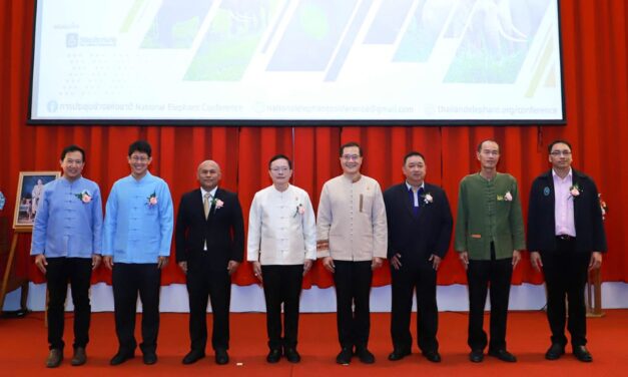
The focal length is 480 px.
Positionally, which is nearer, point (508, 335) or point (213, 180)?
point (213, 180)

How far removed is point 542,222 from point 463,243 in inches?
22.7

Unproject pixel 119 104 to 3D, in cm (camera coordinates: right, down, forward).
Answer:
(-200, -86, 494)

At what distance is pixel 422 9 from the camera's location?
509 cm

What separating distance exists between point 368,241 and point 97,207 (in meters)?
1.94

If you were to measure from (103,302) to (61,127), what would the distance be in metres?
1.91

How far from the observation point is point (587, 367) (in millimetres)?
3164

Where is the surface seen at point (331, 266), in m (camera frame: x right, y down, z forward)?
(0.12, 0.54, 3.35)

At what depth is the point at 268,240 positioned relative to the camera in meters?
3.36

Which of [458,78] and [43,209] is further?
[458,78]

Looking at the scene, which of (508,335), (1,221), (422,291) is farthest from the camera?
(1,221)

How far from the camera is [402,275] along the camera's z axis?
335 cm

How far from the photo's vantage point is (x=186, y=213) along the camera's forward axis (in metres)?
3.43

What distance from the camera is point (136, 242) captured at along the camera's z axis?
10.9 feet

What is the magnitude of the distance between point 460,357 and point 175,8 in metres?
4.27

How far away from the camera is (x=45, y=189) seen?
338 cm

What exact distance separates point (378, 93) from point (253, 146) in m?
1.43

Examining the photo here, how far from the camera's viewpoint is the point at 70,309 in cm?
510

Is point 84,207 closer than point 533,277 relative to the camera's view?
Yes

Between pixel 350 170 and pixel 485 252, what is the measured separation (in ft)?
3.59

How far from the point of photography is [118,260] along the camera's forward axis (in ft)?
10.9

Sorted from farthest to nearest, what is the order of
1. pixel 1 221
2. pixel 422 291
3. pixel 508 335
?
pixel 1 221, pixel 508 335, pixel 422 291

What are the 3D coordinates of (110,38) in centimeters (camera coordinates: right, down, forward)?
(-211, -155, 496)
